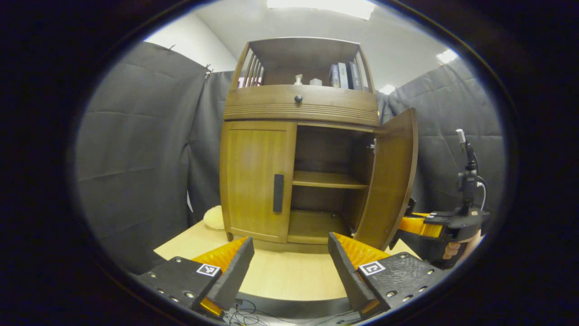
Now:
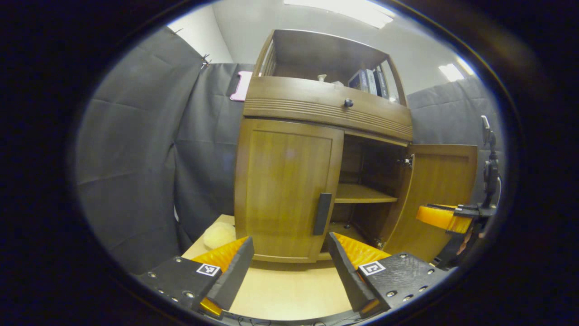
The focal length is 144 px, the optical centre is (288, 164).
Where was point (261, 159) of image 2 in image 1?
[234, 151]
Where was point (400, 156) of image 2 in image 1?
[369, 143]
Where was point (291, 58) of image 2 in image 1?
[275, 62]
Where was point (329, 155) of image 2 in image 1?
[283, 145]
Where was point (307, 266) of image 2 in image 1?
[284, 247]
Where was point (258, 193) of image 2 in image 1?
[234, 176]
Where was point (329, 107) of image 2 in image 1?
[282, 105]
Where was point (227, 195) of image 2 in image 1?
hidden
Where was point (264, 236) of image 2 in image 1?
[241, 211]
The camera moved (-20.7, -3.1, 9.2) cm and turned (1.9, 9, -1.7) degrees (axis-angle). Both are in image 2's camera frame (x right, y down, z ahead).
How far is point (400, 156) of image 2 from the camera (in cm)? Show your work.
Same point in image 1: (369, 143)
Lens distortion: too large to triangulate
Estimated depth ≈ 45.0 cm
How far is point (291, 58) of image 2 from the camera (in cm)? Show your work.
Same point in image 1: (275, 62)
Lens distortion: too large to triangulate
Estimated depth ≈ 68.0 cm
